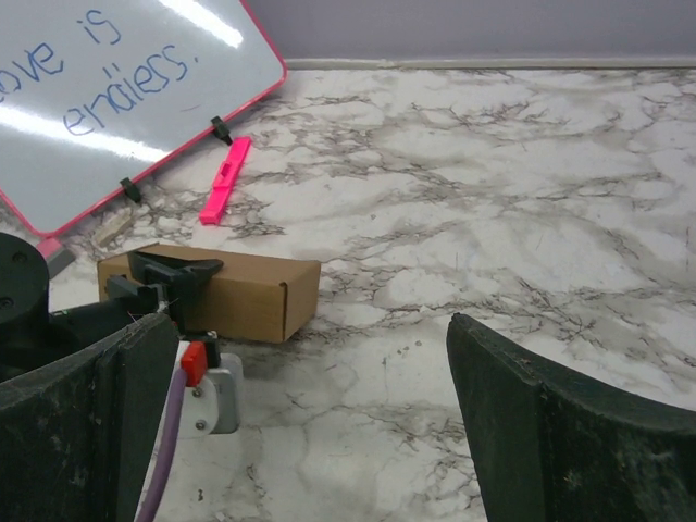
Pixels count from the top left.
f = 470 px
(1) What's the range from the camera to point (586, 247) in mm? Just the number.
Solution: 467
(2) From the camera's point of view, is point (489, 443) or point (423, 232) farther away?
Solution: point (423, 232)
(3) How do point (12, 476) and point (147, 210) compare, which is closer to the camera?
Solution: point (12, 476)
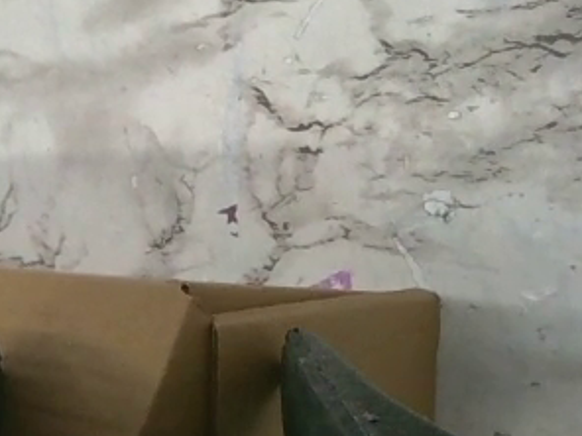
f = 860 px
(4) What's the range from the camera to point (575, 162) in mm? Just the number.
Solution: 196
(5) From the camera's point of view, is point (451, 393) or point (197, 207) farther away?
Solution: point (197, 207)
(6) How do point (146, 391) and point (211, 201) compare, which is closer to the camera?
Solution: point (146, 391)
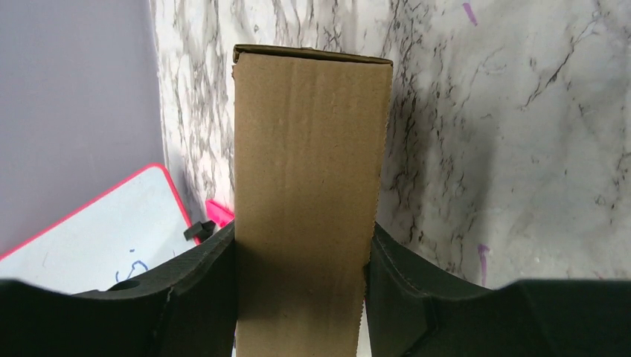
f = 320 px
(7) What's the range from the camera to point (266, 28) in mm? Just the number.
Solution: 262
(8) From the camera's point of view, is point (268, 274) or point (417, 277) farther away?
Solution: point (268, 274)
(9) How do point (458, 74) and point (377, 152) compare, which is closer to the camera?
Solution: point (377, 152)
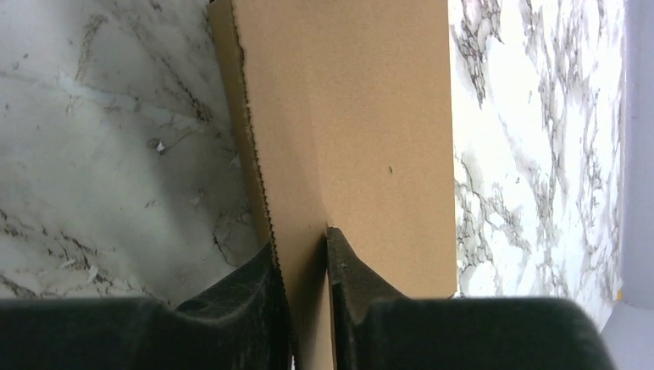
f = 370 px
(10) What's the range from the camera to point (191, 204) in mm? Just the number.
Solution: 166
(11) From the camera's point of view, is point (579, 21) or point (123, 240) farther away?
Solution: point (579, 21)
(12) How do point (606, 88) and point (48, 92) compare, which is closer to the camera?
Solution: point (48, 92)
